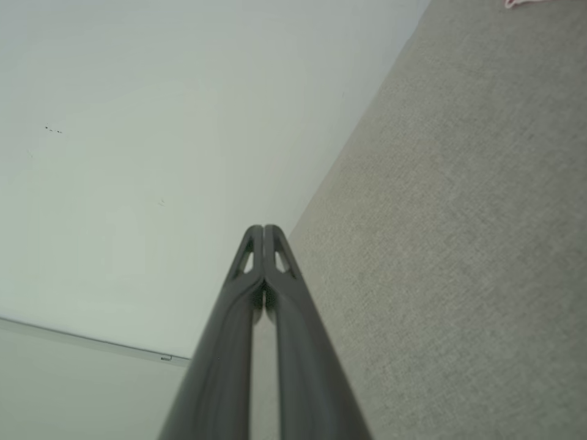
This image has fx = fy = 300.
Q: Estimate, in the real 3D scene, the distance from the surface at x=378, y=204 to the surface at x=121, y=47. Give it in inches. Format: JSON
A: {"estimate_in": 21.0}
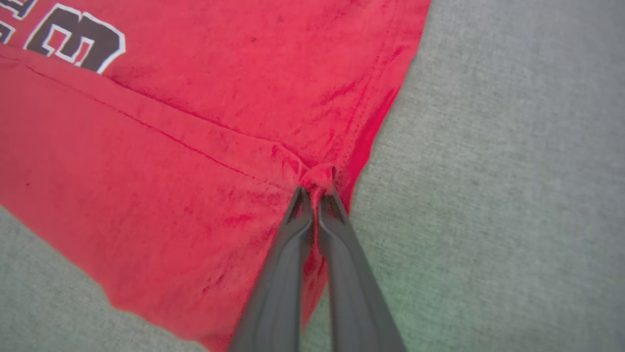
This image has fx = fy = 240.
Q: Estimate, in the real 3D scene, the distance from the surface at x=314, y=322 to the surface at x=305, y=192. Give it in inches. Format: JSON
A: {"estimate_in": 2.1}
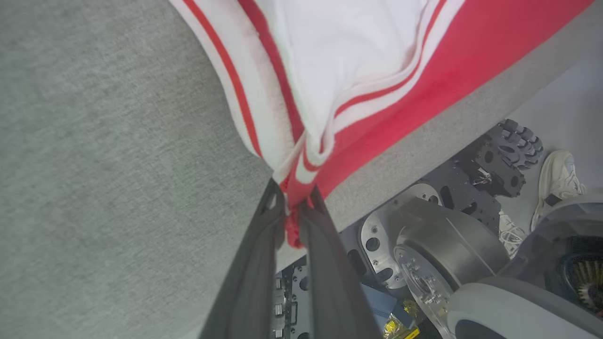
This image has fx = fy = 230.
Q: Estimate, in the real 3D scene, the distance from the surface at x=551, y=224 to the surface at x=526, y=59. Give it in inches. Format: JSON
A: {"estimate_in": 6.8}
